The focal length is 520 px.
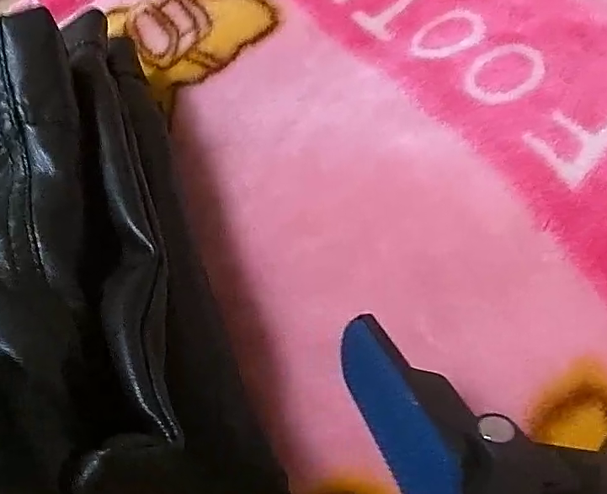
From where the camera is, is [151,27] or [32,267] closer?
[32,267]

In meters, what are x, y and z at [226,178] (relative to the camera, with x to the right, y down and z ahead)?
(-0.035, -0.031, 0.231)

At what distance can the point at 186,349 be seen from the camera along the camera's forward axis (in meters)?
0.162

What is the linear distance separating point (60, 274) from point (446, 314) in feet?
0.401

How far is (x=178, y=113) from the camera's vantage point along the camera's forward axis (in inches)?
10.46

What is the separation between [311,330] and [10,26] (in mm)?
175

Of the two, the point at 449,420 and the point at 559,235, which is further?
the point at 559,235

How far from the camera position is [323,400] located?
0.552ft

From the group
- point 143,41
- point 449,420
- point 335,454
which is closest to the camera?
point 449,420

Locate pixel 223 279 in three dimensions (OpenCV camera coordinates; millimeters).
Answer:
(-32, 13, 205)

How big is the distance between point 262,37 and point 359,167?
11.3cm

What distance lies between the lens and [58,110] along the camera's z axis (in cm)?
17.1

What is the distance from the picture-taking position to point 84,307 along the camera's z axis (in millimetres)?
137

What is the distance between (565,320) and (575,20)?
0.138 m

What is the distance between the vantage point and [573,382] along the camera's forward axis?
0.142 meters

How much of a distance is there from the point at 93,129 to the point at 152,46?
0.154 m

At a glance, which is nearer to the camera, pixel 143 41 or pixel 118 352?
pixel 118 352

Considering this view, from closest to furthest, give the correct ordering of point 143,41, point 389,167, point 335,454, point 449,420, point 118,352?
point 449,420, point 118,352, point 335,454, point 389,167, point 143,41

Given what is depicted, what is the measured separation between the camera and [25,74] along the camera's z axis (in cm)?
17.2

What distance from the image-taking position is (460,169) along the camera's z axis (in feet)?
0.621

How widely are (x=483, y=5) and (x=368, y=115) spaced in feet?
0.284

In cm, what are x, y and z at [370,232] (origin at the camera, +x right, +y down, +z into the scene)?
(2.5, -0.5, 19.2)

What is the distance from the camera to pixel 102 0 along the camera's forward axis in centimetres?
37.9
